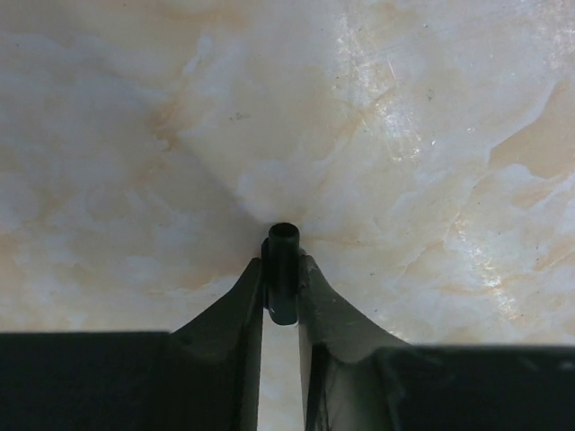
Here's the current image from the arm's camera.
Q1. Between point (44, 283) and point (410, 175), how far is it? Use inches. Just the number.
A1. 5.8

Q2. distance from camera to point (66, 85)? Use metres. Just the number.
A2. 0.113

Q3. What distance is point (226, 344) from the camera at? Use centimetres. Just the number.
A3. 7.0

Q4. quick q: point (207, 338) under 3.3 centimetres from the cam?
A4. no

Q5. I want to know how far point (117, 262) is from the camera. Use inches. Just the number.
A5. 5.9

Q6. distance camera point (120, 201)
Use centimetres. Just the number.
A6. 13.5

